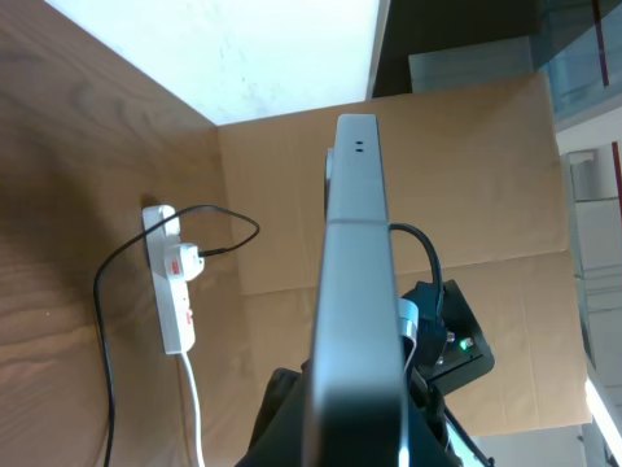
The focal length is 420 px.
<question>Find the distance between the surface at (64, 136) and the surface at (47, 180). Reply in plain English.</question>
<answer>Straight line: 6 cm.</answer>
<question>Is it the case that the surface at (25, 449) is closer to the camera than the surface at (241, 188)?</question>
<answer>Yep.</answer>
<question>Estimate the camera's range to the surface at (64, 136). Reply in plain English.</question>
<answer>Its depth is about 45 cm.</answer>
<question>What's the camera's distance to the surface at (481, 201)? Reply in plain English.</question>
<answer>Around 94 cm.</answer>
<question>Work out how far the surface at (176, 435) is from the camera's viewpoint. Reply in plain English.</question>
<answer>That's 59 cm.</answer>
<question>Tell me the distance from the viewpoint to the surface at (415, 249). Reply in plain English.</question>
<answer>About 96 cm from the camera.</answer>
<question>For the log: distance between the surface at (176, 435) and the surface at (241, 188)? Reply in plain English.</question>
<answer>It comes to 58 cm.</answer>
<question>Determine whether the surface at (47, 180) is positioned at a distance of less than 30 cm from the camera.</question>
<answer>Nope.</answer>
